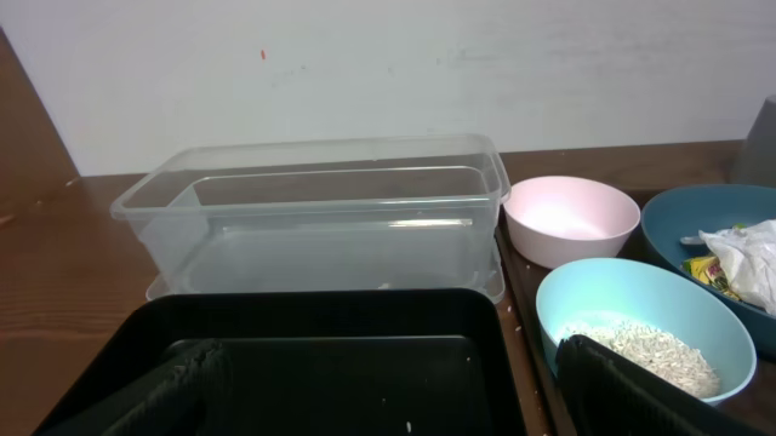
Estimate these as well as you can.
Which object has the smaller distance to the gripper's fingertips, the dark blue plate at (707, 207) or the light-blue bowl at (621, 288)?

light-blue bowl

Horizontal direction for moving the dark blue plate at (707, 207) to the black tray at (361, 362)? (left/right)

left

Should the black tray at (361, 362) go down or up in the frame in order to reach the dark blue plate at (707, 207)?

up

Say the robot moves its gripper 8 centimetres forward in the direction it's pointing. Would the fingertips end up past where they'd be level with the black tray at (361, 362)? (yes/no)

no

